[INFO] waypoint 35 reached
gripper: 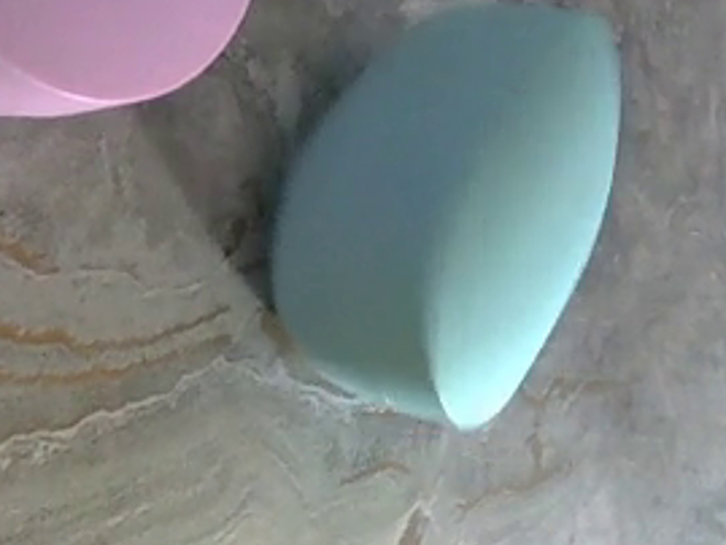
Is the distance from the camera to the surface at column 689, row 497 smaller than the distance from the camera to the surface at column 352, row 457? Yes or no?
no

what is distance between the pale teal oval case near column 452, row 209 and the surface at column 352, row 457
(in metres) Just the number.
0.049

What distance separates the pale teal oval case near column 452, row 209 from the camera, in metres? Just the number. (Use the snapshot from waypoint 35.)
0.112

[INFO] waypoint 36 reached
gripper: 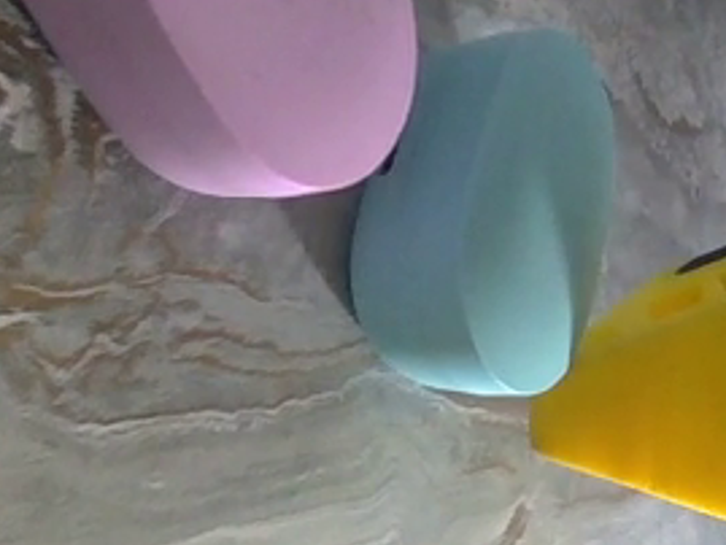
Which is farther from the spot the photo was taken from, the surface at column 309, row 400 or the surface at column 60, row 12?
surface at column 309, row 400

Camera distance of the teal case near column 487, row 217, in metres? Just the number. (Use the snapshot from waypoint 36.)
0.150

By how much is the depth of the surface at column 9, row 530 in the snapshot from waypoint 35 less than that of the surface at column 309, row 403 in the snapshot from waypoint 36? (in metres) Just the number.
0.059

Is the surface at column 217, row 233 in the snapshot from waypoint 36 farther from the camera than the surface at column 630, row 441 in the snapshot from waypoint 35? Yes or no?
no

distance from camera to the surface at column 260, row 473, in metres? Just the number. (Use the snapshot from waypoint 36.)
0.150

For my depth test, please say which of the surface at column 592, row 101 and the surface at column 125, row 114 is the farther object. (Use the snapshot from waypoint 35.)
surface at column 592, row 101

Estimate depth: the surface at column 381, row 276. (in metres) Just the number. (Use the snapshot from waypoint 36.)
0.158

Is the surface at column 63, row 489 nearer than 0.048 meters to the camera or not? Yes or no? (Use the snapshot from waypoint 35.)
no

